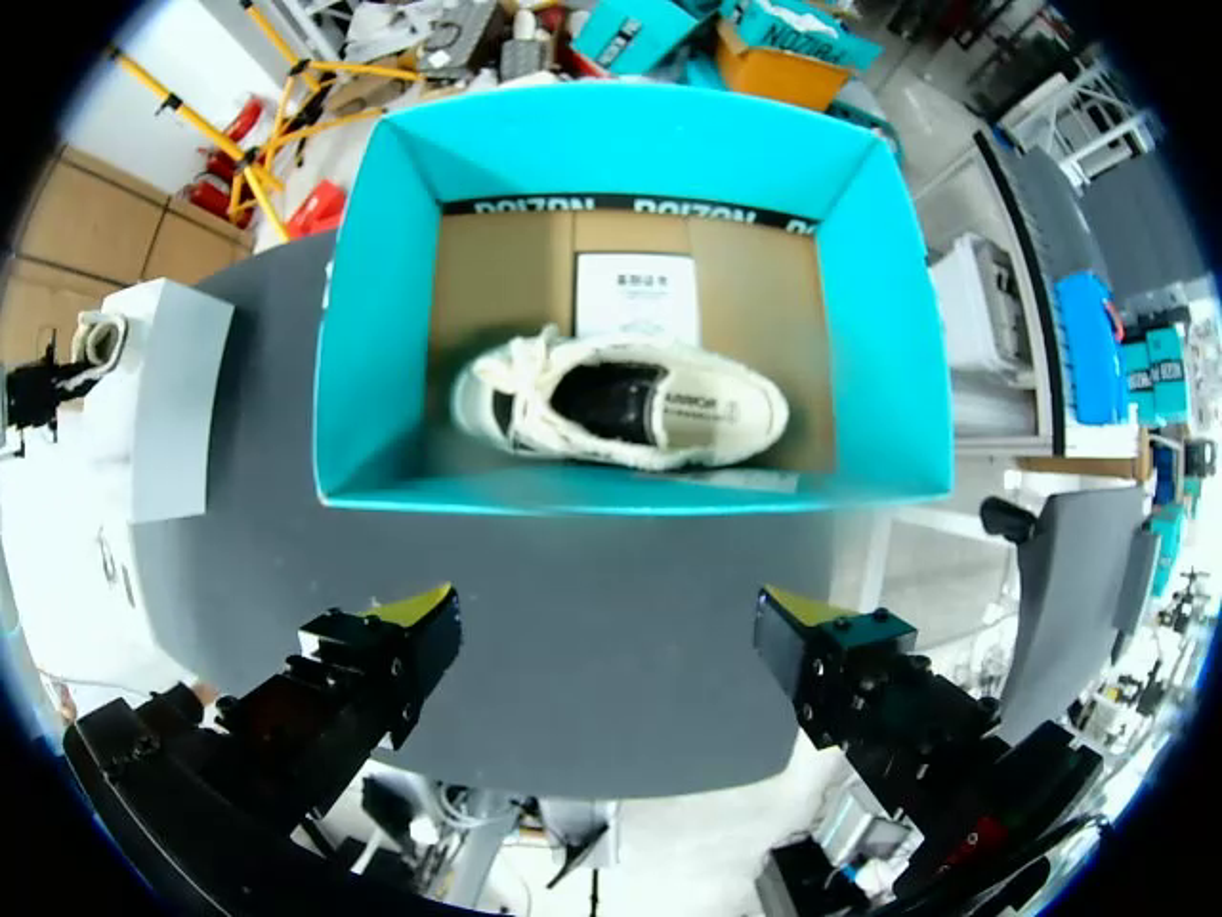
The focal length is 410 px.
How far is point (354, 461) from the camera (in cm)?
22.6
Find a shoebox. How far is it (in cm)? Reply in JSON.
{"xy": [468, 230], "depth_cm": 33.7}
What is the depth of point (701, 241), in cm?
34.2
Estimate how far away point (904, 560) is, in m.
0.357
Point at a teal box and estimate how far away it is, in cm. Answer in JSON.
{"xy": [468, 148], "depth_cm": 24.4}
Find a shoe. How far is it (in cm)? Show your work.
Location: (642, 402)
Edges: (613, 462), (628, 333)
Span in the image = √((628 - 613)² + (462 - 333)²) = 130 px
Real span ≈ 8.4 cm
Distance from the camera = focal length × real span / span in the image = 410 × 8.4 / 130 = 26.5 cm
